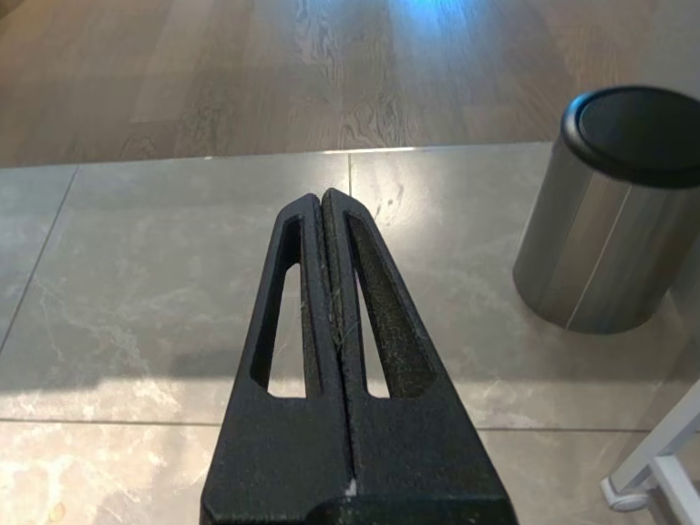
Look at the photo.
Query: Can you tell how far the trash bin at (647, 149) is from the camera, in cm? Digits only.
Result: 71.9
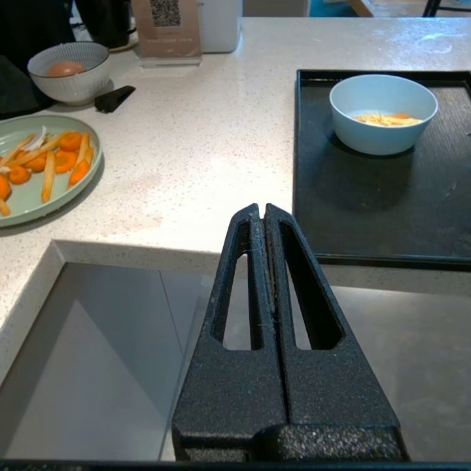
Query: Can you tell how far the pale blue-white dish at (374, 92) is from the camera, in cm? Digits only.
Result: 53.4
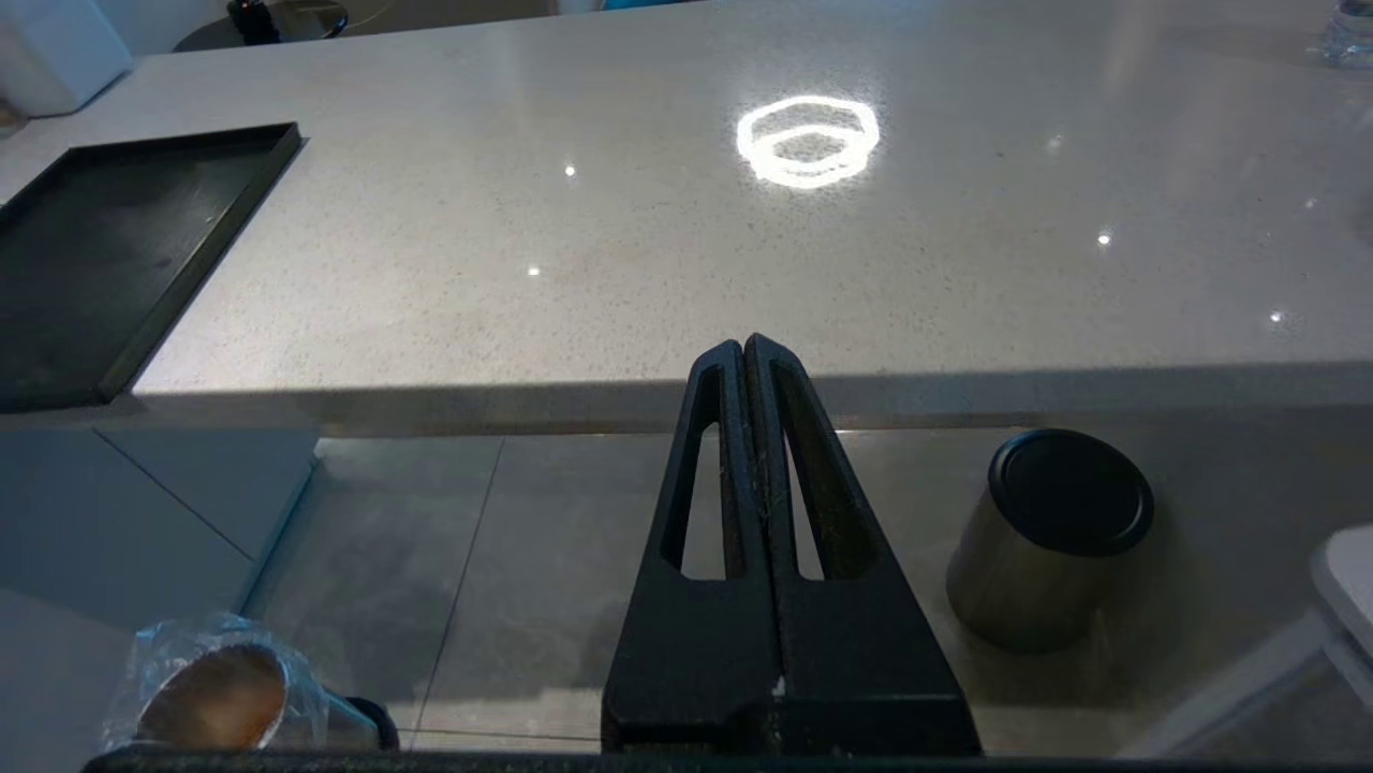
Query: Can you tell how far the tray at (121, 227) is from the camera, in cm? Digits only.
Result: 58.6
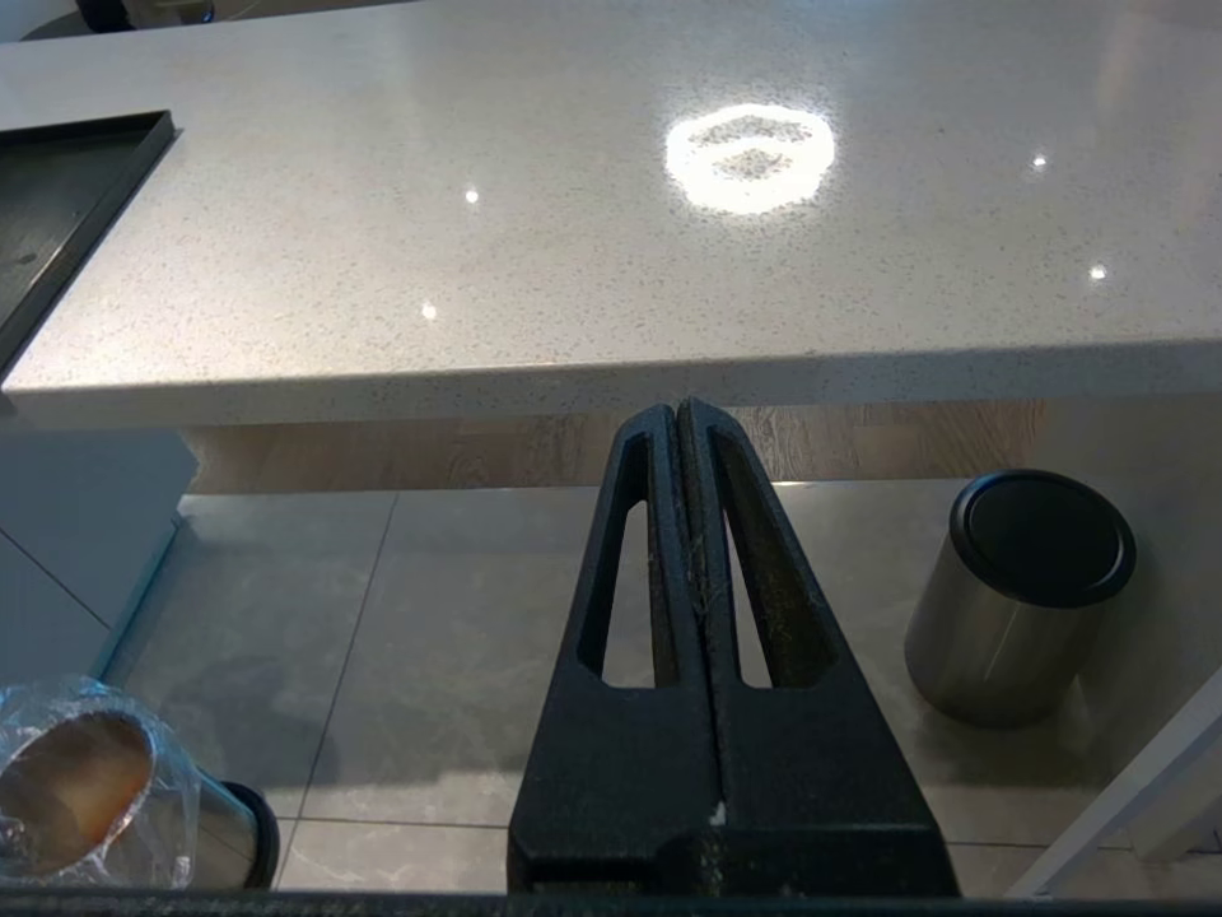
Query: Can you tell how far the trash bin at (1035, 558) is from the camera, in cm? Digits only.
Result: 93.7
